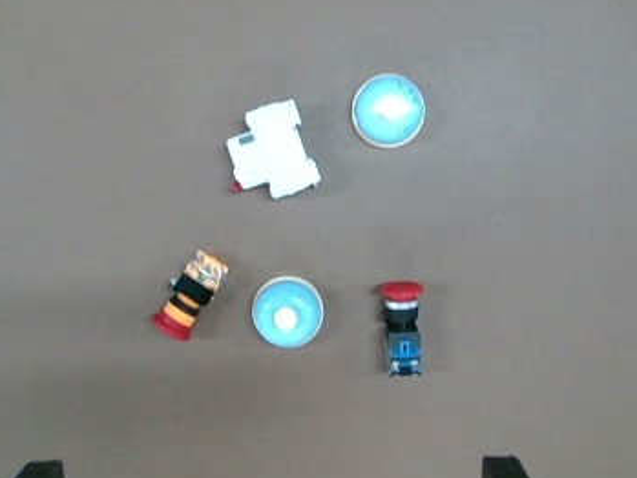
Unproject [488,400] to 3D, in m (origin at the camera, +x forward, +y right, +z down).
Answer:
(0.650, 0.155, 0.147)

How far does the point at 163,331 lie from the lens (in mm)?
649

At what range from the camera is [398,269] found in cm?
64.1

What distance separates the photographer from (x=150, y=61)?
0.630 metres

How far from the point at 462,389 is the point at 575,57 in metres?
0.316

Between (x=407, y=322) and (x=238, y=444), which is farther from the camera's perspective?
(x=238, y=444)

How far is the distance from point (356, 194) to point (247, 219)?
101mm

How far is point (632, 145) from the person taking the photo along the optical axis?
628 mm

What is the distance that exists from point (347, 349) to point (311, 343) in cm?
3.4

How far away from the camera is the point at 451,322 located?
0.644m

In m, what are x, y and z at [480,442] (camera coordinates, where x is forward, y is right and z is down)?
(0.653, 0.149, 0.186)

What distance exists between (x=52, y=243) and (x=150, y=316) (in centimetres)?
11.2

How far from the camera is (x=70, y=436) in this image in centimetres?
66.0

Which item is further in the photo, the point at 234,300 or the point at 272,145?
the point at 234,300

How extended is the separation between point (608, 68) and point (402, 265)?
0.836 feet

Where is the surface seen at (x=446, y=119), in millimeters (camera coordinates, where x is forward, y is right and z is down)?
(630, 114, -107)

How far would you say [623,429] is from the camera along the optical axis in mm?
650

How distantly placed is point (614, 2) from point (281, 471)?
0.520 m

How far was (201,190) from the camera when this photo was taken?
639 millimetres

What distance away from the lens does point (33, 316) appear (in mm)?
651
